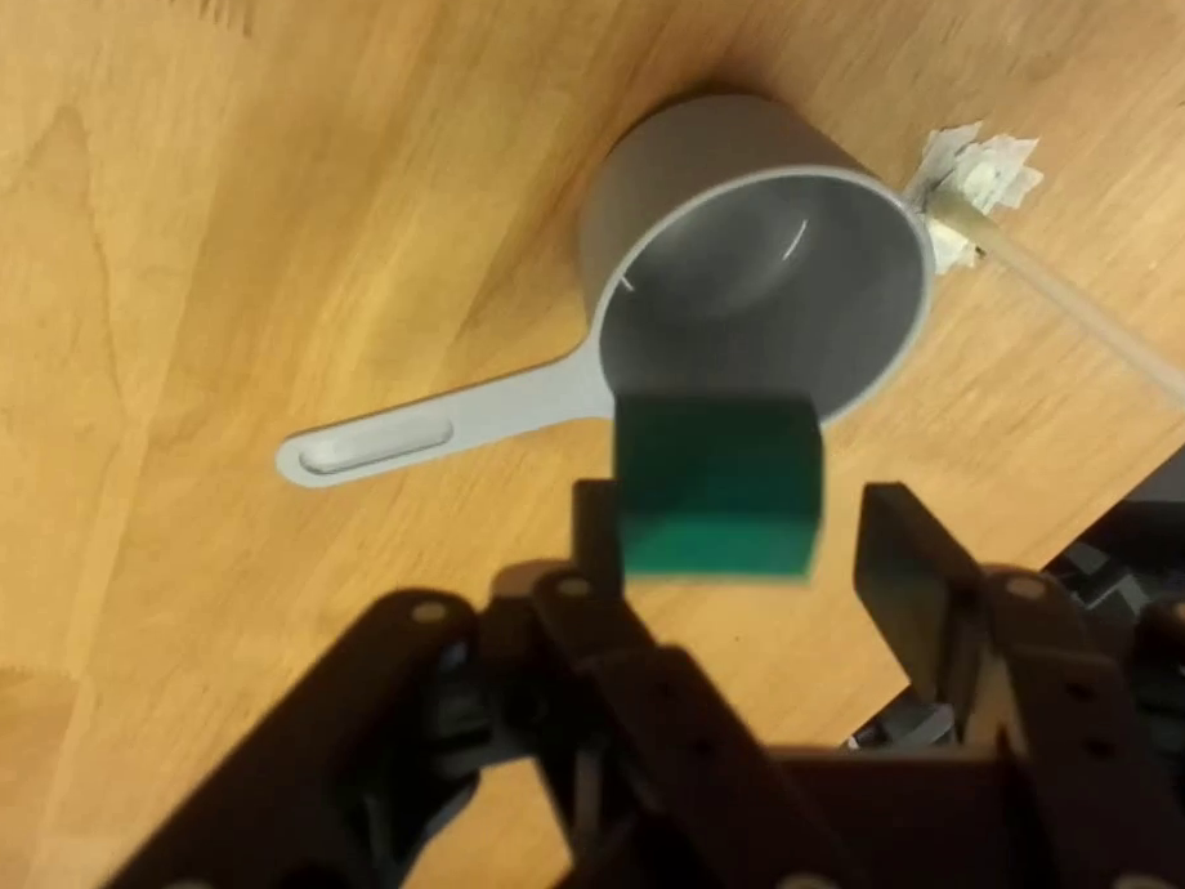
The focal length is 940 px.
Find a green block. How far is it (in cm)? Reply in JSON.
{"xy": [714, 455], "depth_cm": 16.6}
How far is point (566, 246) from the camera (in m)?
0.277
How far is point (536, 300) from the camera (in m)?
0.288
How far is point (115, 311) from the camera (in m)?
0.268
